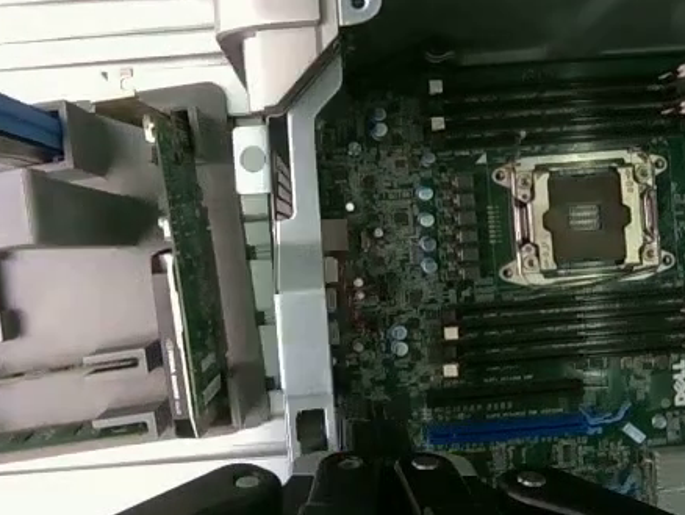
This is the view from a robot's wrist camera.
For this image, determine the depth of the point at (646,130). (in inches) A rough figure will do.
The camera is separated from the point at (646,130) by 14 inches.
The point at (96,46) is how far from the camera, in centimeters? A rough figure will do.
The distance between the lens and the point at (96,46) is 37 centimeters.
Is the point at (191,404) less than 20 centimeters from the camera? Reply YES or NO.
NO
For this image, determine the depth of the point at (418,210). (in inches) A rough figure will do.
Seen from the camera, the point at (418,210) lies at a depth of 14 inches.
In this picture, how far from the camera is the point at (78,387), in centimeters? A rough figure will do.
From the lens, the point at (78,387) is about 37 centimeters away.
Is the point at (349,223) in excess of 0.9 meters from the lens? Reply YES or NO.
NO
